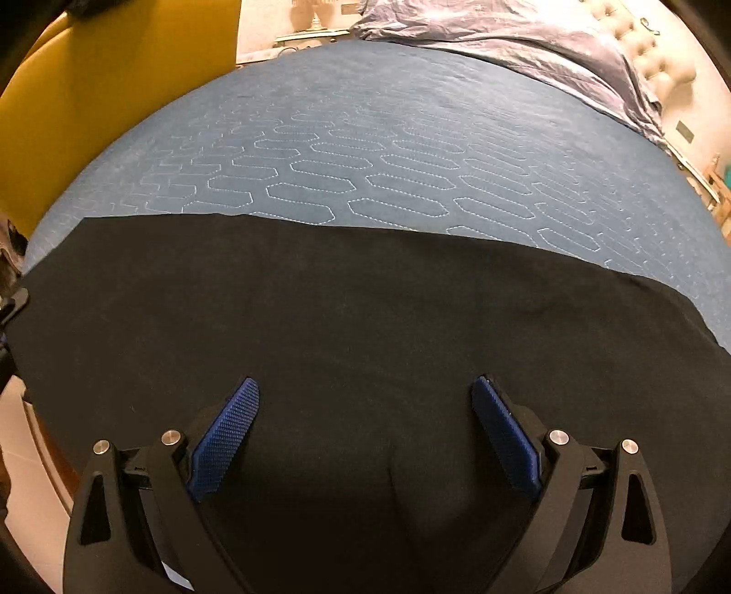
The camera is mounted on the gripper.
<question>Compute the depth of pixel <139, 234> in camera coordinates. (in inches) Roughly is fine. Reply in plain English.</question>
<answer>The range from the camera to pixel <139, 234> is 6 inches.</answer>
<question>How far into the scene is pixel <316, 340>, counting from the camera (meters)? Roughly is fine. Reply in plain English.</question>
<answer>The z-distance from the camera to pixel <316, 340> is 0.12 meters.</answer>
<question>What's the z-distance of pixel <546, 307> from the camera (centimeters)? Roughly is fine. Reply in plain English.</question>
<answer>From the viewpoint of this photo, pixel <546, 307> is 13 centimeters away.</answer>
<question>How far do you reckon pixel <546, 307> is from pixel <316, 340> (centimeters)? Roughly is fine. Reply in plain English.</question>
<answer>Going straight from pixel <546, 307> to pixel <316, 340> covers 12 centimeters.</answer>
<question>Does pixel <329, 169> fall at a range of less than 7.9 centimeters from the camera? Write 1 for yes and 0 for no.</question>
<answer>0</answer>
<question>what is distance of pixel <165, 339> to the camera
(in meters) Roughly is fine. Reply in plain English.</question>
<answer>Relative to the camera, pixel <165, 339> sits at a depth of 0.12 meters.</answer>
